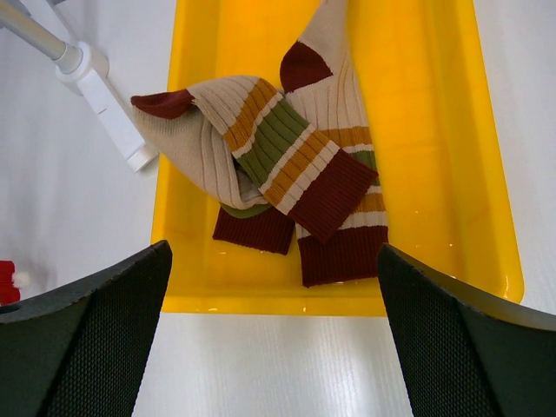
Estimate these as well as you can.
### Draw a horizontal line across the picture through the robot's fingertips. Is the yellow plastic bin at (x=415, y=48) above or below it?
Above.

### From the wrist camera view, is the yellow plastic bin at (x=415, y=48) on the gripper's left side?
No.

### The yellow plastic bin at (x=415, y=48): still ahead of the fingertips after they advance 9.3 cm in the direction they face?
Yes.

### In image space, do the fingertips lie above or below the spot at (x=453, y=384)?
Above.

